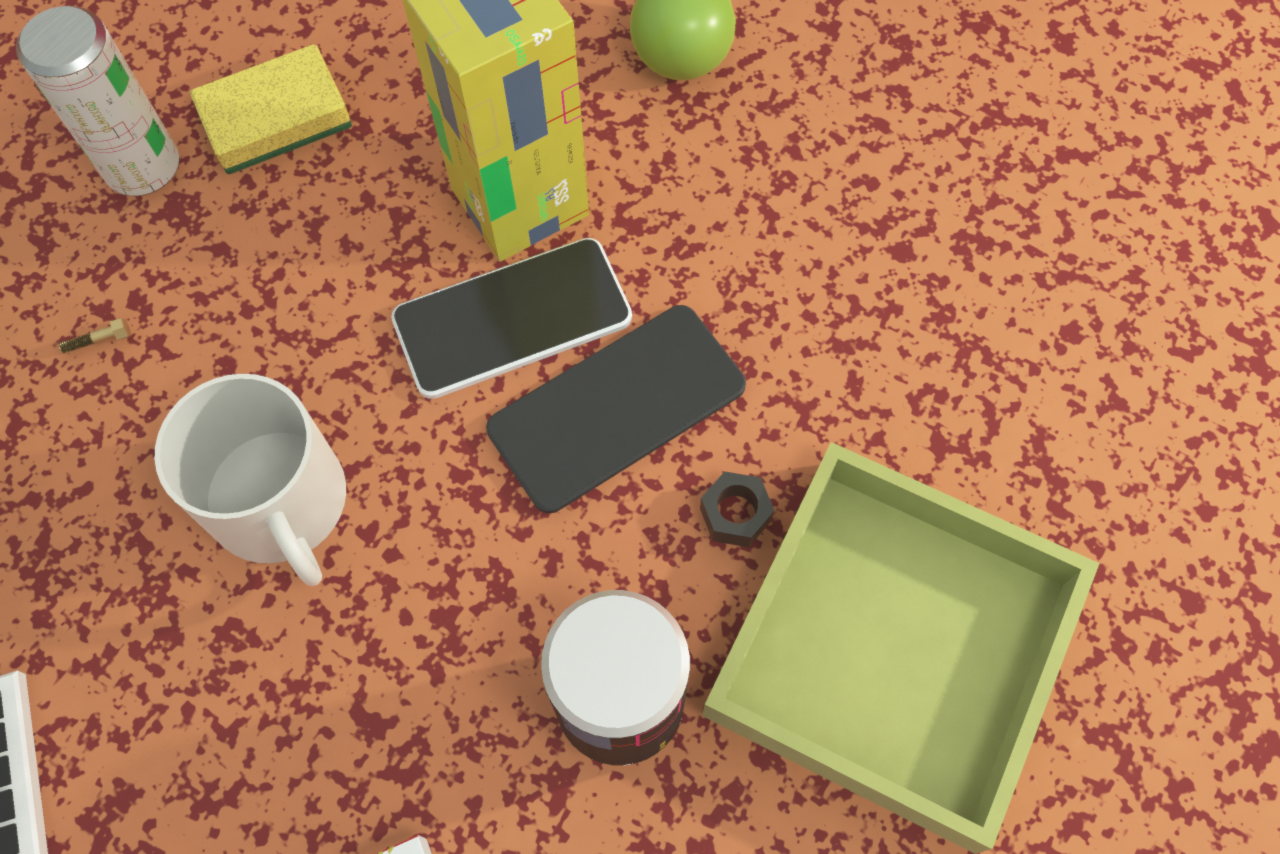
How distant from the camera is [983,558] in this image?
741 mm

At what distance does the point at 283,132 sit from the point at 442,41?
230 millimetres

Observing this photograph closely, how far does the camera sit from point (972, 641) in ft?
2.366

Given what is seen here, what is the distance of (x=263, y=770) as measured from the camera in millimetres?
698

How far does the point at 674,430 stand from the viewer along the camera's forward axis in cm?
76.9

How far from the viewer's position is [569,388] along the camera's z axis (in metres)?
0.780

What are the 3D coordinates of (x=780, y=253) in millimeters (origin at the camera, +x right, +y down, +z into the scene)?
(94, -116, 827)

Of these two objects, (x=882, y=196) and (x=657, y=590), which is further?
(x=882, y=196)

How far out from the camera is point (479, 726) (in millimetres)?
707

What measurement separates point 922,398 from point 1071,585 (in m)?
0.150

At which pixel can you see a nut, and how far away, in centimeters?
(743, 490), 74.8 centimeters

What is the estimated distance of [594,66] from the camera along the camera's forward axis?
2.914ft

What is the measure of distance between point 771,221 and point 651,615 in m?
0.330

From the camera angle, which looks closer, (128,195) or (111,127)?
(111,127)

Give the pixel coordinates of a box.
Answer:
(505, 113)

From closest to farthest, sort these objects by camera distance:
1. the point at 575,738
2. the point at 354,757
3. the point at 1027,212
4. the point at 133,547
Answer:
the point at 575,738 < the point at 354,757 < the point at 133,547 < the point at 1027,212

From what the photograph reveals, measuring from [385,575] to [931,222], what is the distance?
0.429 m

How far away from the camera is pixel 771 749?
2.286 feet

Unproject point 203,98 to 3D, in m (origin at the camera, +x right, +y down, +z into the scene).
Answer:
(-0.300, -0.226, 0.848)
